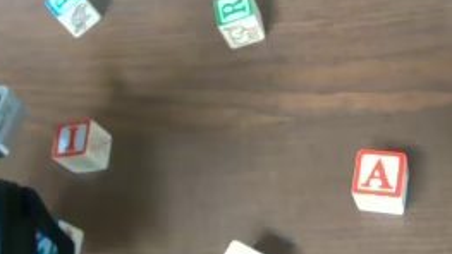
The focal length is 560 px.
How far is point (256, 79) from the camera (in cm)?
43.1
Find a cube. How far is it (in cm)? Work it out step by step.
Position in the image: (378, 186)
Edges: (377, 212), (383, 151)
Size in pixels = √((383 − 377)² + (212 − 151)²) = 61 px
Actual size ≈ 3.9 cm
Depth = focal length × actual size ÷ size in pixels = 560 × 3.9 ÷ 61 = 35.8 cm
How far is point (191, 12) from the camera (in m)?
0.478
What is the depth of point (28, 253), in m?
0.318
